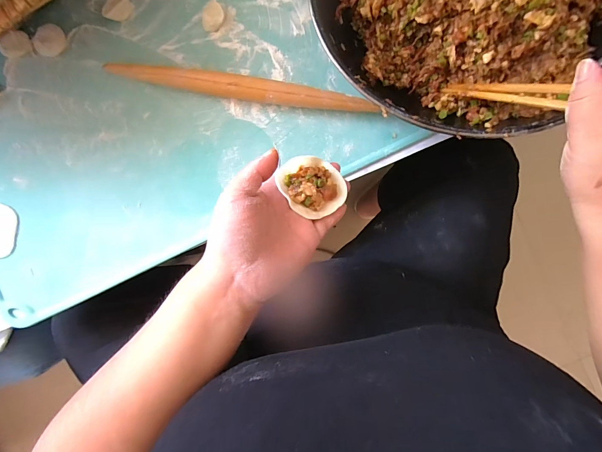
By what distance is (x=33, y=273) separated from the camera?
1.277ft

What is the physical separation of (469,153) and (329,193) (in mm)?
279

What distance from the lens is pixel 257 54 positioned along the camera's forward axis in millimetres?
393

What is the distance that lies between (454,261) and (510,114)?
178mm

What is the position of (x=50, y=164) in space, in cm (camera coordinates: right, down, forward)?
(-30.3, -7.5, 39.1)

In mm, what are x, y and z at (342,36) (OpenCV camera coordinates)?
(47, -211, 360)

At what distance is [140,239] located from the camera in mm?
391

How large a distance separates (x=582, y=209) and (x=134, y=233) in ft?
1.455

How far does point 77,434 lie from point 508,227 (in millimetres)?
527

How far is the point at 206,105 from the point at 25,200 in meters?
0.248

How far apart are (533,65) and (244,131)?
1.024ft

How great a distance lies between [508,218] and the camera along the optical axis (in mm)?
455

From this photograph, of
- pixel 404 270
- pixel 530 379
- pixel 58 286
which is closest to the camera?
pixel 530 379

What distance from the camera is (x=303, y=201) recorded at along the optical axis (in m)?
0.280

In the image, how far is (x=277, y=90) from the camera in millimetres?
367

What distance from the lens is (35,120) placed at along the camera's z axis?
1.293 feet

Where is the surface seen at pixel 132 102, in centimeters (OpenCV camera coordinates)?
(-20.6, -15.0, 39.5)

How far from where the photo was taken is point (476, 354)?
205 mm

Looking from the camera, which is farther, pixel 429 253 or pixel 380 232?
pixel 380 232

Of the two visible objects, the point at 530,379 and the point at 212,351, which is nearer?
the point at 530,379

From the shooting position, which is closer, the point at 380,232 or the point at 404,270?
the point at 404,270

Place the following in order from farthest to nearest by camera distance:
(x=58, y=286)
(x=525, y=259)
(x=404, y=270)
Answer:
(x=525, y=259), (x=58, y=286), (x=404, y=270)

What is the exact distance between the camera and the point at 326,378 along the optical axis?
0.633 ft
